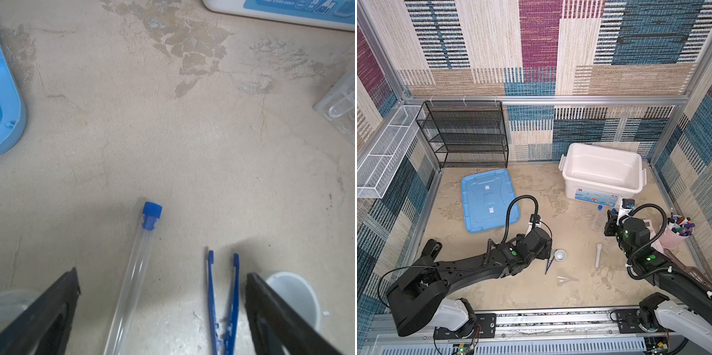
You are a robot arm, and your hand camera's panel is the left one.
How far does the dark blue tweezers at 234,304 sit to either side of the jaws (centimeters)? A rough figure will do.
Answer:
Right 6 cm
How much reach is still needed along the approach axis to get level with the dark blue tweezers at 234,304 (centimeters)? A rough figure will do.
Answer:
3 cm
